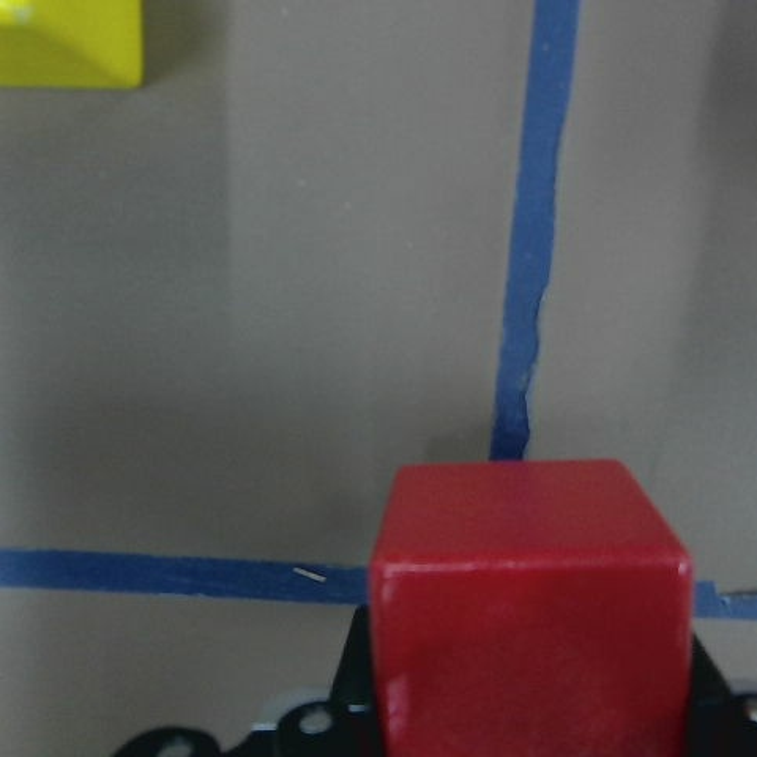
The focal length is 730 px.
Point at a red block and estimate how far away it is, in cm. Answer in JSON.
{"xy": [532, 582], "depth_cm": 11.4}
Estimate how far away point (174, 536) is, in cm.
17.0
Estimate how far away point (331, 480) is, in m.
0.170
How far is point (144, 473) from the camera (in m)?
0.166
